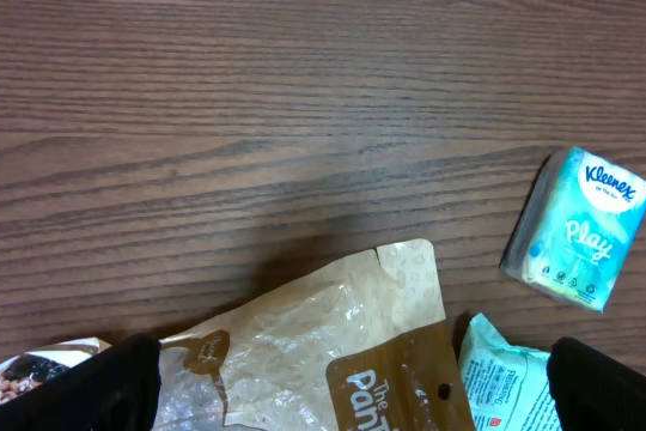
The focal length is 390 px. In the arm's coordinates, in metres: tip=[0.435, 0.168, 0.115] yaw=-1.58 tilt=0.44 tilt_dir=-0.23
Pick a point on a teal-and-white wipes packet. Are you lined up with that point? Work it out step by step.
Teal-and-white wipes packet: pixel (589, 199)
Going straight down, the gripper lands at: (345, 288)
Gap right in the image: about 0.124 m
Gap up in the image: about 0.043 m
Image right, in the arm's axes = (cos(yaw), sin(yaw)) = (cos(-1.58), sin(-1.58)) = (-0.009, -1.000)
Image up, in the arm's axes = (-sin(yaw), cos(yaw)) = (1.000, -0.009)
Move = gap right * image right + gap up * image up = 0.124 * (-0.009, -1.000) + 0.043 * (1.000, -0.009) = (0.042, -0.124) m
Goal = tip + move = (0.435, 0.168) + (0.042, -0.124) = (0.477, 0.044) m
Distance to move = sqrt(0.042^2 + (-0.124)^2) = 0.131 m
Lined up (within 0.02 m)? 0.131 >= 0.02, so no
